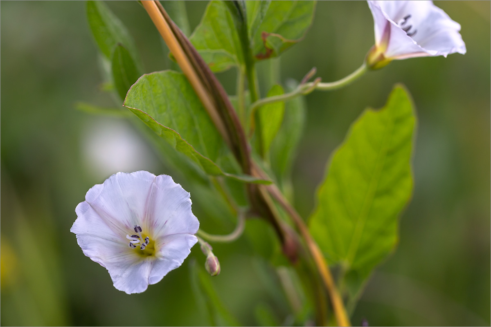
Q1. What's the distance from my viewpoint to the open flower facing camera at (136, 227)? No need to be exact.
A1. ~11 cm.

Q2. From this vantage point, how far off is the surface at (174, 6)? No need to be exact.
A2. ~13 cm.

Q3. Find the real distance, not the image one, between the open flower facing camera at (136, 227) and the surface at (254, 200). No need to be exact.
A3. ~3 cm.

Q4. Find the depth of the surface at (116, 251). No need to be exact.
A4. ~11 cm.

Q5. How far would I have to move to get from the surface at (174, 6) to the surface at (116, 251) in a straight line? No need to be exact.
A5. ~5 cm.

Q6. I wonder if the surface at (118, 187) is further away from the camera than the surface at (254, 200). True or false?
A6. False.

